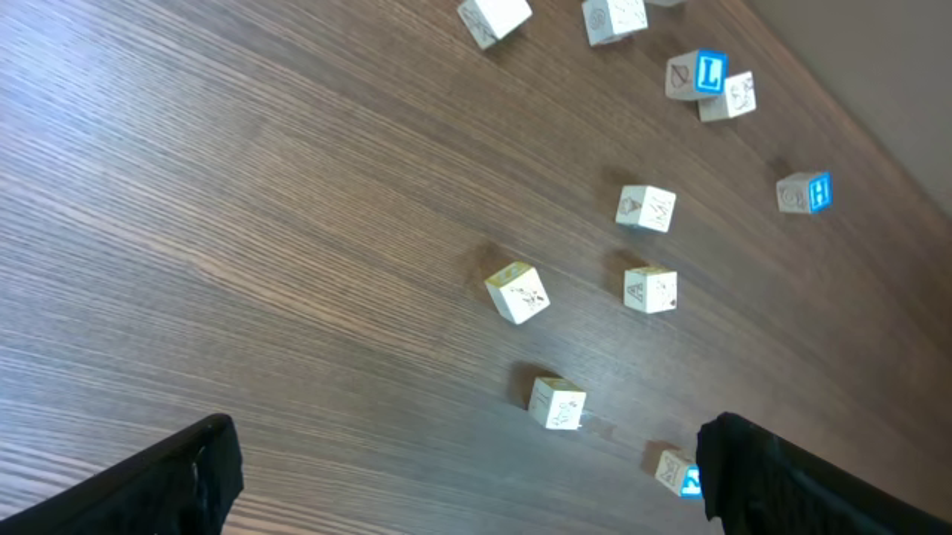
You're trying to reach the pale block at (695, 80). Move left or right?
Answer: right
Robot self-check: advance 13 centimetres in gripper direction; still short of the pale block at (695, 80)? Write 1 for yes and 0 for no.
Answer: 1
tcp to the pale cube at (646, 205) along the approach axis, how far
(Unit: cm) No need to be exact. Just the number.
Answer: 28
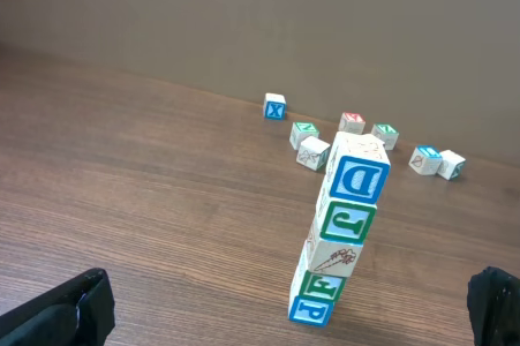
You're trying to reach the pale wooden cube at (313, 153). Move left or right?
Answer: right
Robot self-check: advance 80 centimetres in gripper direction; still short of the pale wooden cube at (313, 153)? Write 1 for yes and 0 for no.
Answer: 0
